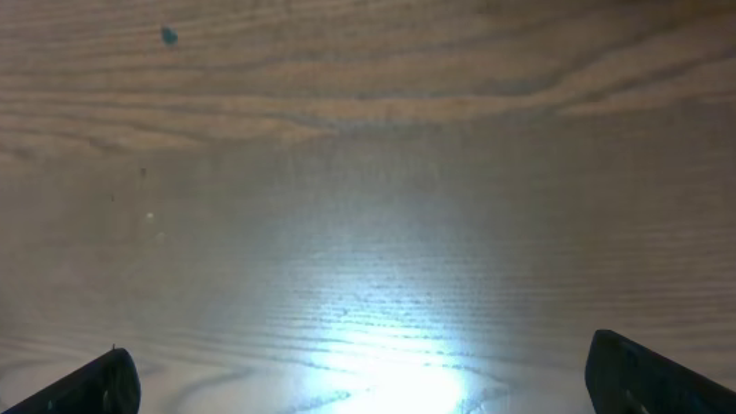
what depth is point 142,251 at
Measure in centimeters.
Point 142,251 has a depth from the camera of 35.4 centimeters.
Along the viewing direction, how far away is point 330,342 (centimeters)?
From the viewpoint of this photo, point 330,342 is 32.9 centimeters away.
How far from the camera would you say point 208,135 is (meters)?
From the viewpoint of this photo, point 208,135 is 0.328 meters away.
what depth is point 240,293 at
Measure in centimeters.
Relative to the camera, point 240,293 sits at a depth of 33.9 centimeters.
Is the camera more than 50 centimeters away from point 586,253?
No
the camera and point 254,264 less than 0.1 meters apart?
No
